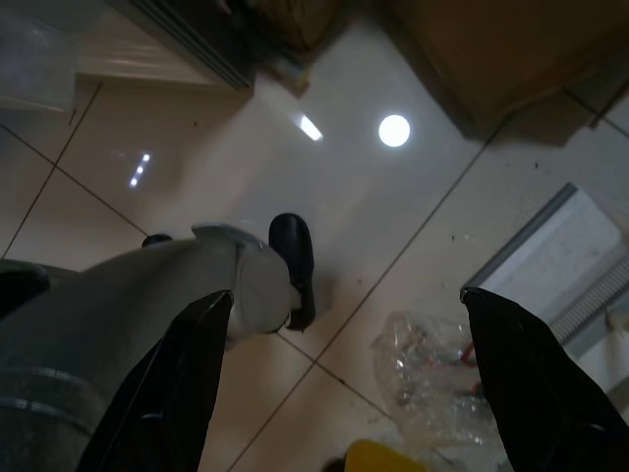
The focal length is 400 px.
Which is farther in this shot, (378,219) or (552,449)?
(378,219)

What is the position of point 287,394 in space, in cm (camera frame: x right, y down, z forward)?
(-4.7, 27.9, 66.7)

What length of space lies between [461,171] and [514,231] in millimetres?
122

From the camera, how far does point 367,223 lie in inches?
24.86

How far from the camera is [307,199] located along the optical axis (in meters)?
0.637

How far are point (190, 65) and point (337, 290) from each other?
388 mm

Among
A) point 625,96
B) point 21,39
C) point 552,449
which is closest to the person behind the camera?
point 552,449

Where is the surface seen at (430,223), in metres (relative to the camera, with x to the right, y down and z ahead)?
(0.181, -0.009, 0.621)

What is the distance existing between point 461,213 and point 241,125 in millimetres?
374

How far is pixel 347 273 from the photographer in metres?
0.639

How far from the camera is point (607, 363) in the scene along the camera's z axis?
516 millimetres

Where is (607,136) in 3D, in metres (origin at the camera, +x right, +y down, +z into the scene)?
(0.425, -0.135, 0.573)

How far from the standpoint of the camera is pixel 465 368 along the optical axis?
0.608 meters

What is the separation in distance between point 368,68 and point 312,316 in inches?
15.58

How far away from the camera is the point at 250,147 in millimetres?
637

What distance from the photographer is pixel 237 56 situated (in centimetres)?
53.3

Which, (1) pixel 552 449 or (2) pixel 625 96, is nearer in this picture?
(1) pixel 552 449

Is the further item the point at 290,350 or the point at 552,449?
the point at 290,350

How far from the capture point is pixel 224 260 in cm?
30.0

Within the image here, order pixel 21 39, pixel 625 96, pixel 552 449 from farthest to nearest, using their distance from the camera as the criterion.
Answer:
pixel 625 96 > pixel 21 39 > pixel 552 449

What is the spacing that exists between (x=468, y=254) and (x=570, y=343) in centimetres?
17.8

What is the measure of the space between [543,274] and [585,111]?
0.246 meters

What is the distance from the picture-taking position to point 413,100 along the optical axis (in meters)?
0.609
